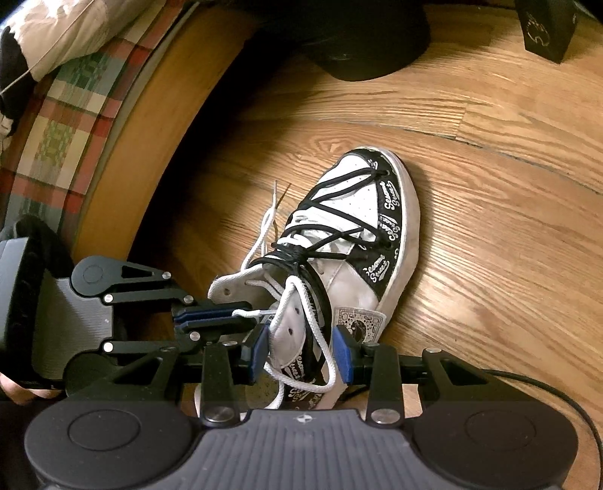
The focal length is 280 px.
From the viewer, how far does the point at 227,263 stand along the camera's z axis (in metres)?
0.41

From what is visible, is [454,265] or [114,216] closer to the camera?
[454,265]

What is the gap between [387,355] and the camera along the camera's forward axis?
0.300ft

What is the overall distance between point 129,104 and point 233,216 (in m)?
0.26

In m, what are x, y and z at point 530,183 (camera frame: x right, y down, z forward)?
(0.207, -0.075, 0.182)

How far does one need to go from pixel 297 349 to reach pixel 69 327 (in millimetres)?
169

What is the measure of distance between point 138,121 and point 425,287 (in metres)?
0.47

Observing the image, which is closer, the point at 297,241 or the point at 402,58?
the point at 297,241

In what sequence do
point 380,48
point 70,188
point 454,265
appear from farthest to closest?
point 70,188 > point 380,48 > point 454,265

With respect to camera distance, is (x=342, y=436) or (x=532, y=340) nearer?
(x=342, y=436)

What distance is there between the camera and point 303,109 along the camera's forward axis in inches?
15.67

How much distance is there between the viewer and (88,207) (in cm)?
35.5

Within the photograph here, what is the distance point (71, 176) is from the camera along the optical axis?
319 mm

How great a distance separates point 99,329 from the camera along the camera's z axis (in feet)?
0.52

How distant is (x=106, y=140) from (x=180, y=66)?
173mm

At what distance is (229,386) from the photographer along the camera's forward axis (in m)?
0.07

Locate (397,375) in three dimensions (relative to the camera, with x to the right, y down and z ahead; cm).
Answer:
(2.9, 3.3, 7.6)

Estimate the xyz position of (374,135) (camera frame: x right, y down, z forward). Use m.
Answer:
(0.088, -0.156, 0.302)

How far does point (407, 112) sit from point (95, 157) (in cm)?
45.6

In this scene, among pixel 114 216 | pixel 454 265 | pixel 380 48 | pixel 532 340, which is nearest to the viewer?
pixel 532 340

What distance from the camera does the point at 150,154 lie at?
395mm

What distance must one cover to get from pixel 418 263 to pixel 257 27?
53.1cm

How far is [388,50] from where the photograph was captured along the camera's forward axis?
0.27 metres
